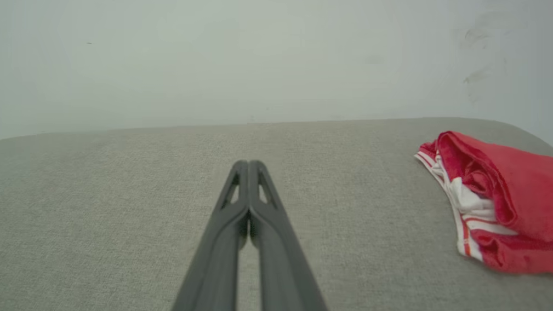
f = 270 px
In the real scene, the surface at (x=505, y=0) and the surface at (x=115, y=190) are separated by 720 millimeters, point to point.
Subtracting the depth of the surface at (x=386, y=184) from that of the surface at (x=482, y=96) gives 289 millimeters.
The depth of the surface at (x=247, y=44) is 575 millimeters.
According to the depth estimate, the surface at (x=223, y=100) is 641 millimeters from the camera.
